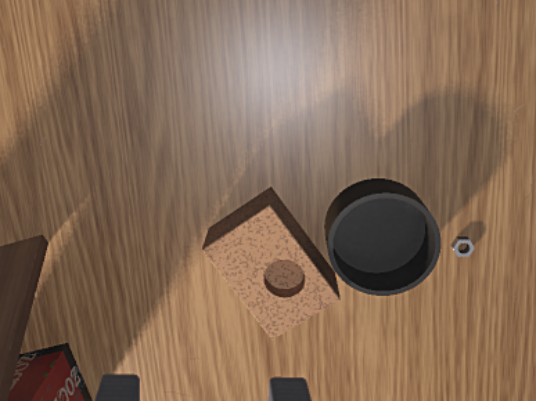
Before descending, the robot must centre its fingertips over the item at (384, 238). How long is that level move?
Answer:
0.075 m
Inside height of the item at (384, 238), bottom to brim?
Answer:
0.021 m
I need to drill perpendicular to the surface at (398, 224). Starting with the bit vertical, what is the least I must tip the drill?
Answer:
0°
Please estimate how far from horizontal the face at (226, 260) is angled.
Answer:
0°
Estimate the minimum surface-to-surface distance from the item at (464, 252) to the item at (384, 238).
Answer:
0.013 m
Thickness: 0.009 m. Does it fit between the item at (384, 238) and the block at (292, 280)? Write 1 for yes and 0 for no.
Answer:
0
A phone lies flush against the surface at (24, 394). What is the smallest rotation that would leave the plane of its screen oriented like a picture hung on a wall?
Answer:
0°
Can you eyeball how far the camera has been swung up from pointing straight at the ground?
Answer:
19°
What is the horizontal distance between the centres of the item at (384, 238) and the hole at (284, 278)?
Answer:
0.052 m
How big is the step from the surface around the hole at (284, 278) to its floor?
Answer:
0.009 m
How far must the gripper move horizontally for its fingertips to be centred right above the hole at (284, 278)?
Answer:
0.052 m
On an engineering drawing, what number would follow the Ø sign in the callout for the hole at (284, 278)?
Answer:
0.021 m
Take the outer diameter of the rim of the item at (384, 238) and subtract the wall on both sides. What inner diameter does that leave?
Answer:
0.050 m
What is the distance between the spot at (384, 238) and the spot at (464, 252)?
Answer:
0.043 m
